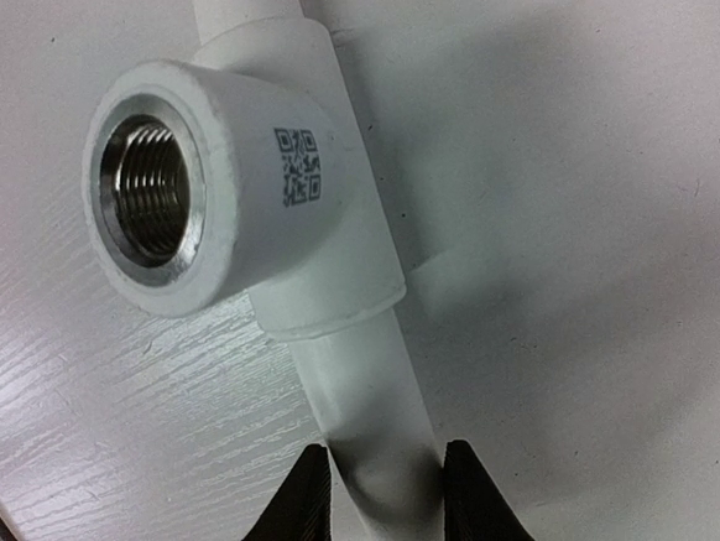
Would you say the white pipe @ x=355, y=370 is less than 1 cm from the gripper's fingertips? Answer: no
